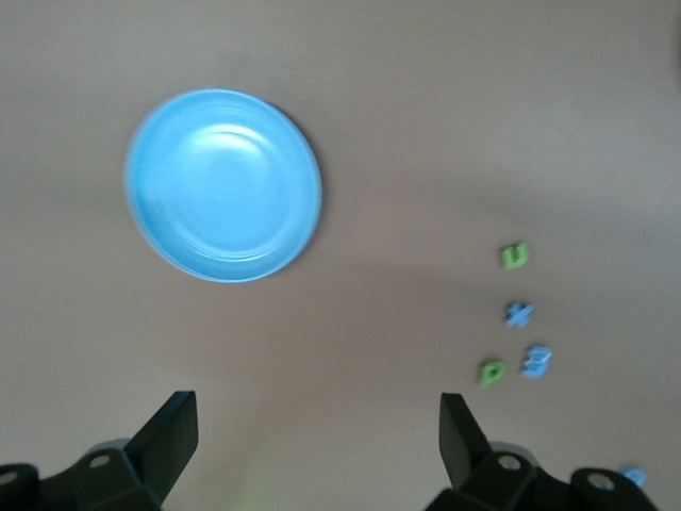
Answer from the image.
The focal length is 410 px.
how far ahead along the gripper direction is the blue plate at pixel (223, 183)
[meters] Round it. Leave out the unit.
0.29
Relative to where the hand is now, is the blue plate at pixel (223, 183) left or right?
left
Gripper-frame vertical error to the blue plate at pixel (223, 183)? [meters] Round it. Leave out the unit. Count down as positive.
-0.12
